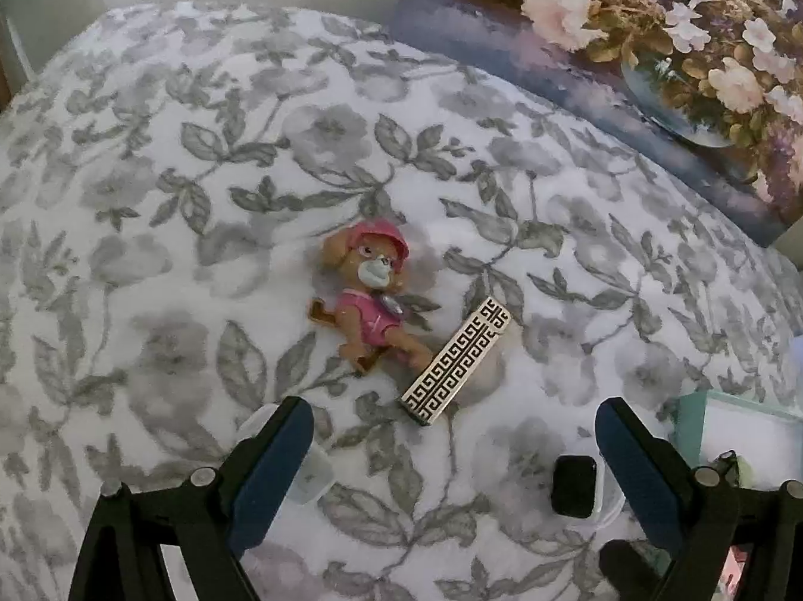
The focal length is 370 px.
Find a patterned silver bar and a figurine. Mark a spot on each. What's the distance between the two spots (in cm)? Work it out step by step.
Patterned silver bar: pixel (452, 367), depth: about 18.6 cm
Figurine: pixel (369, 254), depth: about 17.8 cm
Difference across the image: about 7.1 cm
Depth difference = 18.6 - 17.8 = 0.8 cm
Distance = sqrt(difference across the image^2 + depth difference^2) = sqrt(7.1^2 + 0.8^2) = 7.1 cm
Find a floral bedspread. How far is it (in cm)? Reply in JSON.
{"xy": [161, 192], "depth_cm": 18.0}
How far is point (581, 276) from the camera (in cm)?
25.4
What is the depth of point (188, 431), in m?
0.14
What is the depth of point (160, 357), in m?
0.15
